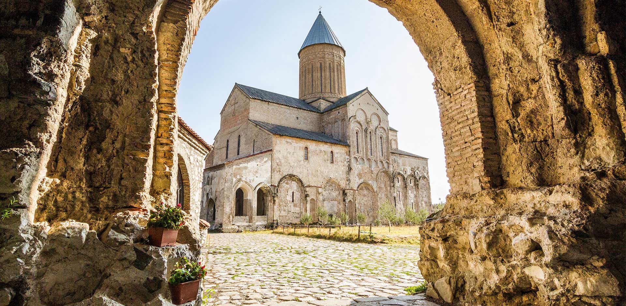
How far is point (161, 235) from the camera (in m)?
2.715
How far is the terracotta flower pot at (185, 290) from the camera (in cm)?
266.8
